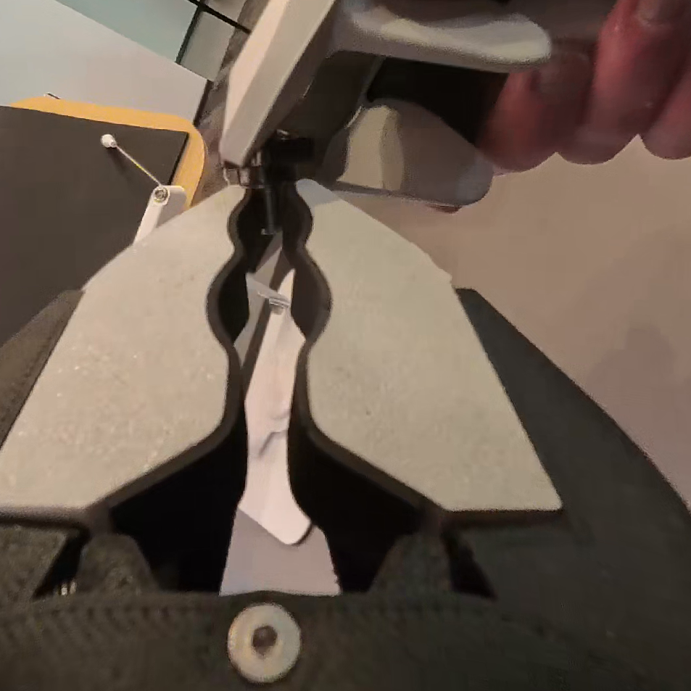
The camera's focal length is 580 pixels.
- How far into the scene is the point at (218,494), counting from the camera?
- 76mm
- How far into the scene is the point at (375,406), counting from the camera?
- 78mm
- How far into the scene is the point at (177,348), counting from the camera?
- 82mm
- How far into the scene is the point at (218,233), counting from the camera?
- 103mm
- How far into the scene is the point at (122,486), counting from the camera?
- 66mm
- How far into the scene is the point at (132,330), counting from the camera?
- 83mm
